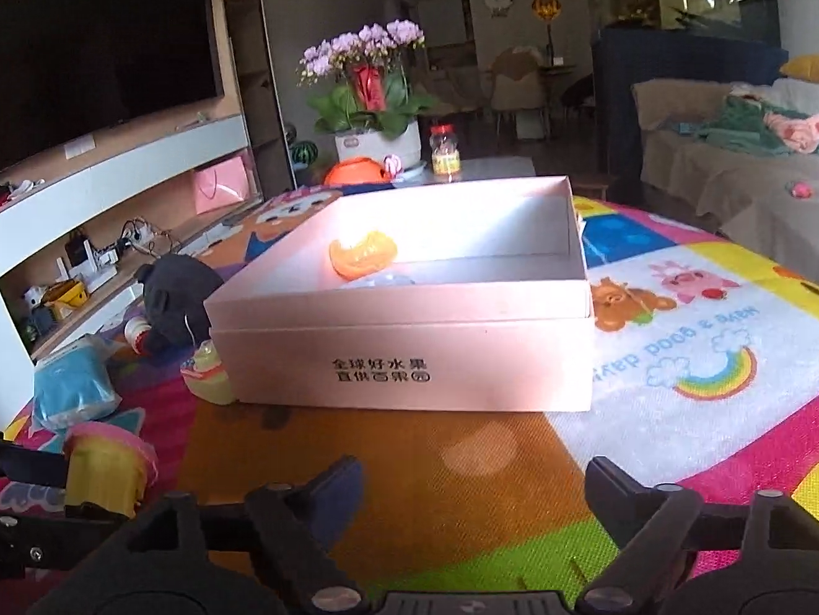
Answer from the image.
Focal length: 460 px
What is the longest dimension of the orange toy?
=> It measures roughly 0.056 metres.
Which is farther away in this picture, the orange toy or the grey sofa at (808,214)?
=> The grey sofa, it's more distant.
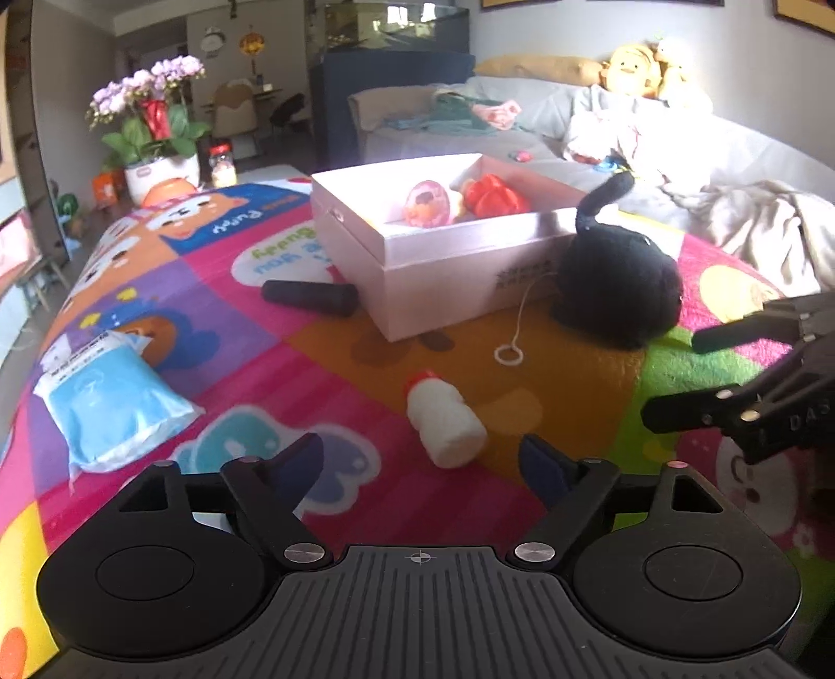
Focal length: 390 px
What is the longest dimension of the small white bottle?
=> It measures roughly 0.044 metres.
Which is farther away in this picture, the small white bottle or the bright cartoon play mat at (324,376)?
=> The bright cartoon play mat, it's more distant.
